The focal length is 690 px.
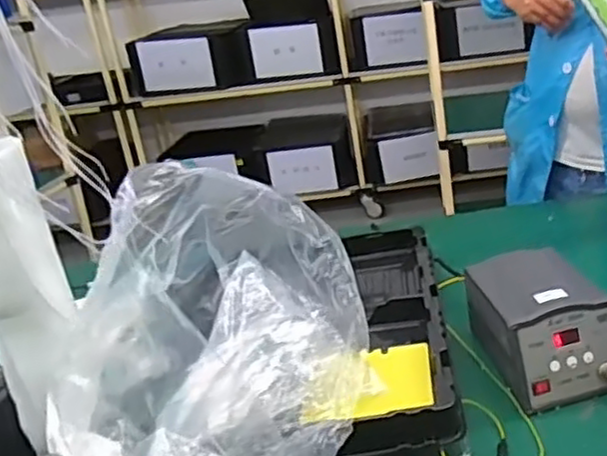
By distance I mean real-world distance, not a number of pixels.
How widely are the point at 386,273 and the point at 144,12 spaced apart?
215.9 centimetres

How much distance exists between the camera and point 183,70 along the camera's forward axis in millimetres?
2801

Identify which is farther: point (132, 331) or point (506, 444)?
point (132, 331)

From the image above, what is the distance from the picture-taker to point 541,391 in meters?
0.70

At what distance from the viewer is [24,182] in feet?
2.23

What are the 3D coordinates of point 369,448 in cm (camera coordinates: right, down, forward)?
(6.3, 19.6, 62.4)

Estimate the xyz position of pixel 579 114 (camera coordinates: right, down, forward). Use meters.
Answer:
(0.520, -0.214, 1.214)

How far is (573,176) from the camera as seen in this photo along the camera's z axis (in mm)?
1308

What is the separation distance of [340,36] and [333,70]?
0.14 meters

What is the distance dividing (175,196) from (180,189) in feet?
0.07

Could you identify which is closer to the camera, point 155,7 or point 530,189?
point 530,189

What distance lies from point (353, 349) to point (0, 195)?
33.9cm

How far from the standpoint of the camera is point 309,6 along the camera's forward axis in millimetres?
2727

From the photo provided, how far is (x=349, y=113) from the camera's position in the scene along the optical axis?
2.83 m

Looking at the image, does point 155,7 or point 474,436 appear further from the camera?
point 155,7

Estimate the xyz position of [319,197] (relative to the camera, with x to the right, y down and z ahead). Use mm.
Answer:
(83, -128, 2872)

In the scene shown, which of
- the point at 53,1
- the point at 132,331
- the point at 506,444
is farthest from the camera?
the point at 53,1

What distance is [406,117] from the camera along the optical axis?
2770 millimetres

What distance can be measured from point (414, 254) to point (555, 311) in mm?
285

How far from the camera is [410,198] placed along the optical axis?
9.366 feet

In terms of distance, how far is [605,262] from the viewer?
3.772 feet

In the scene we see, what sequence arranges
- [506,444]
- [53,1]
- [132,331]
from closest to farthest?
1. [506,444]
2. [132,331]
3. [53,1]

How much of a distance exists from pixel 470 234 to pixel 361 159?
4.109ft
